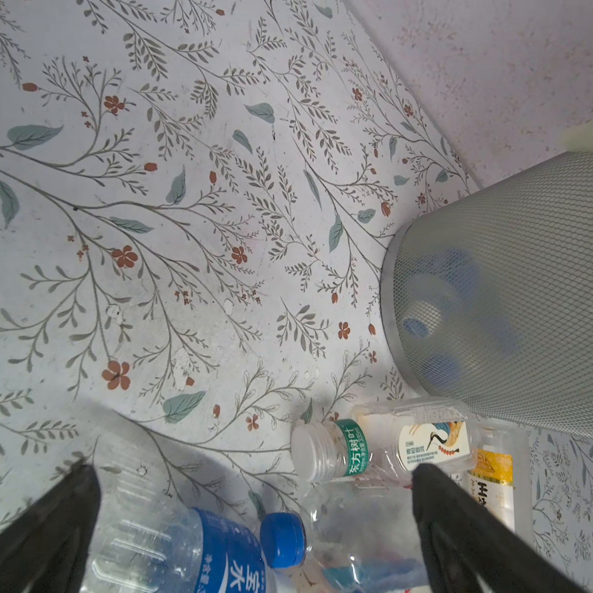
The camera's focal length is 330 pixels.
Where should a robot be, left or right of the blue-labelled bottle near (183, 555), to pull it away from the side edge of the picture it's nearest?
Right.
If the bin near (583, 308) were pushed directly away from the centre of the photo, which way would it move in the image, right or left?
Right.
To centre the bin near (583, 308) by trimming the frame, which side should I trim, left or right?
Left.
